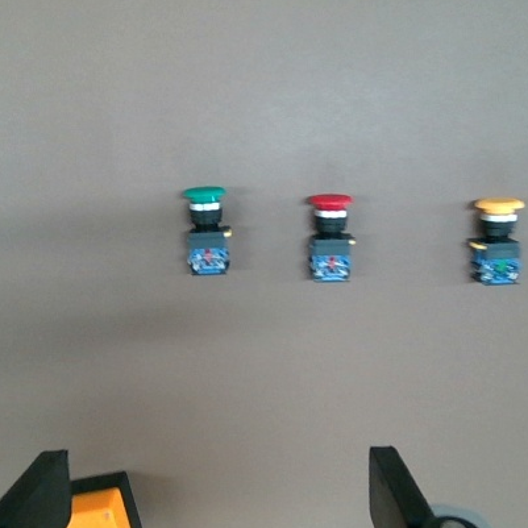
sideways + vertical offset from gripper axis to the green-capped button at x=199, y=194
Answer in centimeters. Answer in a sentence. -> To line the gripper up with the green-capped button at x=199, y=194 in its own frame, it should move 3.3 cm to the left and 9.4 cm up.
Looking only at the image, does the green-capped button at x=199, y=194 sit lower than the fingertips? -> No.
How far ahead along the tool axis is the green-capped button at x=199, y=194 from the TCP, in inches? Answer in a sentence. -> The remaining forward travel before the fingers are even with the green-capped button at x=199, y=194 is 11.6 in.
